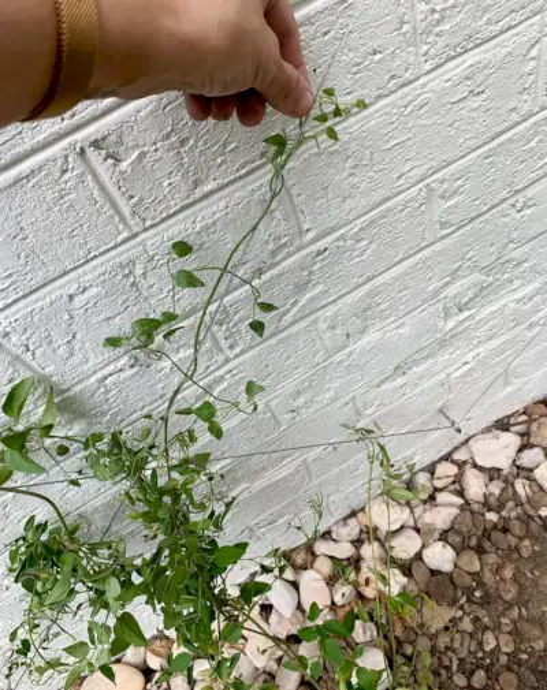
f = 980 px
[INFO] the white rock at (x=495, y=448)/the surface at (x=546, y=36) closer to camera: surface at (x=546, y=36)
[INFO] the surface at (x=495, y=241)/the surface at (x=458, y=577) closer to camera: surface at (x=495, y=241)
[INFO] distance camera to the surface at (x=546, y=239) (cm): 100.3
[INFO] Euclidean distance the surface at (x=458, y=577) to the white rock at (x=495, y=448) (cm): 16.5
